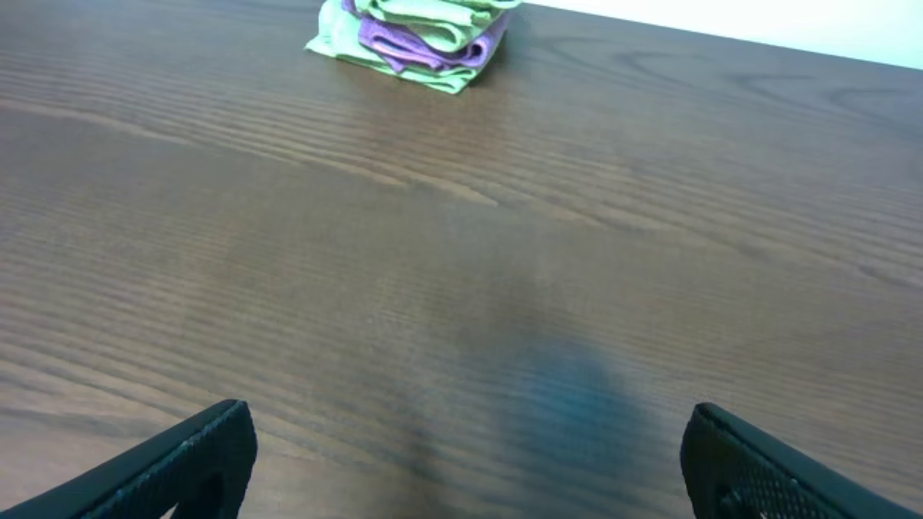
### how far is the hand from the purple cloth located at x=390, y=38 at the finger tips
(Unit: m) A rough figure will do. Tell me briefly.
0.35 m in a straight line.

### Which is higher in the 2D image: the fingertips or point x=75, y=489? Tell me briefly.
In the 2D image, the fingertips appear higher than point x=75, y=489.

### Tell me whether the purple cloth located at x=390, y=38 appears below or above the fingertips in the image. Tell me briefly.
The purple cloth located at x=390, y=38 appears above the fingertips in the image.

